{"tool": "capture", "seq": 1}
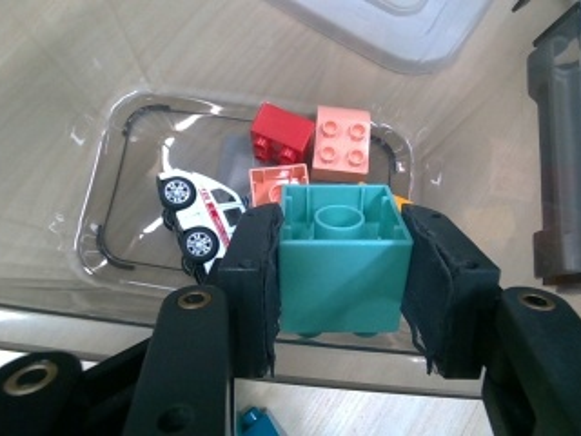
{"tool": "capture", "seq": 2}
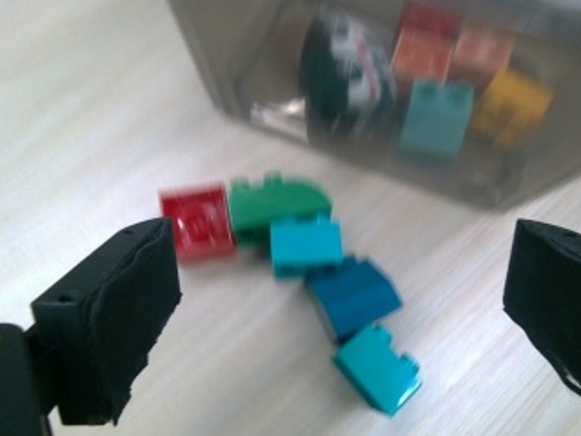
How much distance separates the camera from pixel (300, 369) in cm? 18.6 cm
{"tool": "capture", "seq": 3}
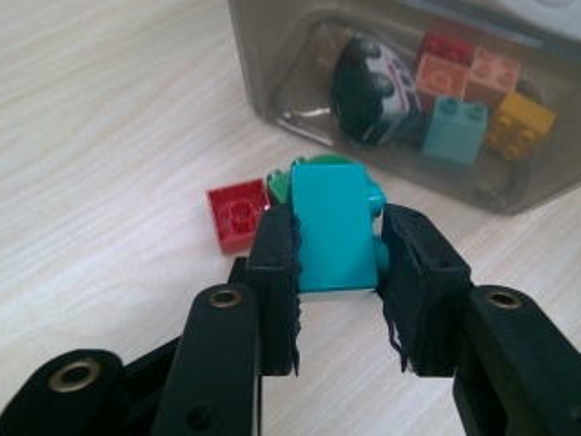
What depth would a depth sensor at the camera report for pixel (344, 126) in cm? 25.1 cm
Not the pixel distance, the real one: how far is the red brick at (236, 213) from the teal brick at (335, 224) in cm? 12.5 cm
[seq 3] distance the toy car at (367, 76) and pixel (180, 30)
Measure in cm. 16.2 cm
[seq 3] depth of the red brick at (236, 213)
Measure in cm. 21.7 cm
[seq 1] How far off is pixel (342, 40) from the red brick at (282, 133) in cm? 10.3 cm
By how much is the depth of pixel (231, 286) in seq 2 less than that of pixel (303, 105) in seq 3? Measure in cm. 5.0 cm
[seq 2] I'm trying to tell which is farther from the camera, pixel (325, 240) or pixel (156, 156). pixel (156, 156)
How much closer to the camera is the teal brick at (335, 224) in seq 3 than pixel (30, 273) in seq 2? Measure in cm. 10.5 cm
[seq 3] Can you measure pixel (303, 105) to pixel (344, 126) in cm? 2.8 cm
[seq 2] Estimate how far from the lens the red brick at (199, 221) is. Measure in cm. 19.1 cm
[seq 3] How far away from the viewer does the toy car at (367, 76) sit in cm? 20.4 cm
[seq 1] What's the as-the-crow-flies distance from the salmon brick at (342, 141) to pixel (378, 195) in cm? 10.1 cm
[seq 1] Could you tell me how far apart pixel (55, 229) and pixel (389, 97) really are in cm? 22.4 cm
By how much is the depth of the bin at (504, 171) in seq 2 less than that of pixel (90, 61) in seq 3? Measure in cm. 9.9 cm
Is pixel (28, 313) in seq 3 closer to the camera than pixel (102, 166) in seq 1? yes
